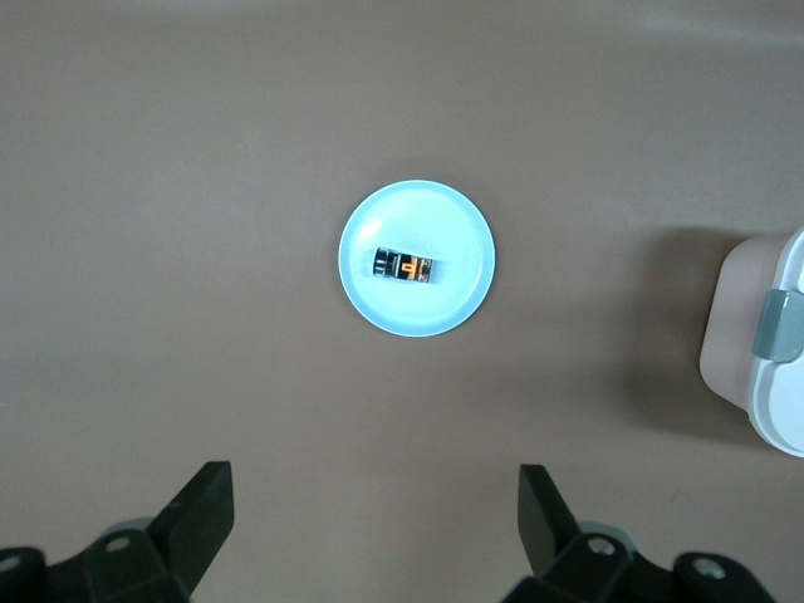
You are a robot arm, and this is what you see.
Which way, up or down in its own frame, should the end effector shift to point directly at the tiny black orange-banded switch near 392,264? up
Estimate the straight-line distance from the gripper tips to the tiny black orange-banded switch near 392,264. 41.6 cm
